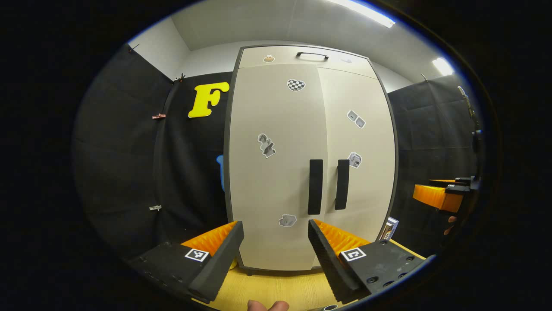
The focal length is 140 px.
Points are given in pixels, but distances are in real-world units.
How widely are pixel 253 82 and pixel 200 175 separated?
68.8 cm

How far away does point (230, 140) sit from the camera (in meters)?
0.32

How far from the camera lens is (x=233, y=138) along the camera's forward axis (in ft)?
1.05

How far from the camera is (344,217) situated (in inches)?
12.16

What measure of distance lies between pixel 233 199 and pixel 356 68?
62.7 centimetres

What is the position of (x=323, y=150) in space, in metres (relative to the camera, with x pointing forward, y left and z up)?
(0.307, -0.113, 0.018)

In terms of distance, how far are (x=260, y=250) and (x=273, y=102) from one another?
0.45m

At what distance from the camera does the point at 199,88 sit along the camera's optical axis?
0.76 metres

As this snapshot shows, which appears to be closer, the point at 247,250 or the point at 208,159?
the point at 247,250

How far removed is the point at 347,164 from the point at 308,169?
92 millimetres

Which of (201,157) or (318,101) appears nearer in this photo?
(318,101)

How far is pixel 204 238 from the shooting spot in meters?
0.09

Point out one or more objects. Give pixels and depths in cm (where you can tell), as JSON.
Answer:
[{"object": "pale wooden tabletop", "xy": [276, 290]}, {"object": "flat dark bar handle", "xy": [315, 186], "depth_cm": 26.6}, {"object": "person", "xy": [280, 307]}, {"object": "cabinet", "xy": [310, 56], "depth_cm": 34.9}]

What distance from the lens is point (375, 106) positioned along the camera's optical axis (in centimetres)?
31.7

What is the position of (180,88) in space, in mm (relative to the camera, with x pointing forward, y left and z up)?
(718, 700, 585)

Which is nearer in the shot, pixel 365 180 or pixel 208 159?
pixel 365 180

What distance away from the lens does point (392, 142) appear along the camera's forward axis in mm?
313

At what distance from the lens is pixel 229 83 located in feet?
2.63
